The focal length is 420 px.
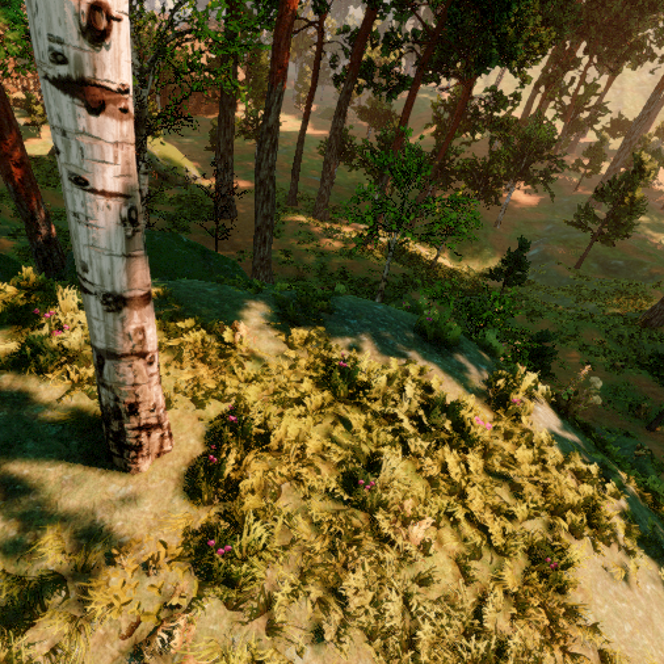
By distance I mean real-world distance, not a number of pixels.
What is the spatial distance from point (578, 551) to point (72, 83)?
478 centimetres

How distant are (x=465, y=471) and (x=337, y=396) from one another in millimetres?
1518

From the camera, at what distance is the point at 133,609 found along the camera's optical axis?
2.63 m

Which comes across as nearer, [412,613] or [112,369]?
[112,369]

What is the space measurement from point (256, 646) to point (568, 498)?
135 inches

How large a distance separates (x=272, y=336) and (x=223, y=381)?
101cm

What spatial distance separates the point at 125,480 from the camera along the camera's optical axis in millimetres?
3323

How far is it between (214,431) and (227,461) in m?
0.63

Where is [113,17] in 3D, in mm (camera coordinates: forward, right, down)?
(1921, -957, -1364)

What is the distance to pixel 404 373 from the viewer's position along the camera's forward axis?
5.21 m

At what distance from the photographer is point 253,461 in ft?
11.7

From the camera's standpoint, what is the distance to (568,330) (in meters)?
22.7

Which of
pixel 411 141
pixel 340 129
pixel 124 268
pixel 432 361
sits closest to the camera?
pixel 124 268

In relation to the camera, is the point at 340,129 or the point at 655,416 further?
the point at 340,129

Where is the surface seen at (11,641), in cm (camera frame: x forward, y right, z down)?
(234, -190, 183)

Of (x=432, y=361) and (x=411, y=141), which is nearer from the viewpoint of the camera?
(x=432, y=361)

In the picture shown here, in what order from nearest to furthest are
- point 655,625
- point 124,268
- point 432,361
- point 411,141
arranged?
point 124,268 → point 655,625 → point 432,361 → point 411,141

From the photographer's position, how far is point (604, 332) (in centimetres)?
2279

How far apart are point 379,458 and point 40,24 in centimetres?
366

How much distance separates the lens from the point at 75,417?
368 cm

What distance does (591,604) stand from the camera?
3.63m

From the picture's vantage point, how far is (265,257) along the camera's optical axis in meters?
21.1

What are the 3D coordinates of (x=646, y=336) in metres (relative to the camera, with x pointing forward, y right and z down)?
(22.20, 16.41, 0.33)
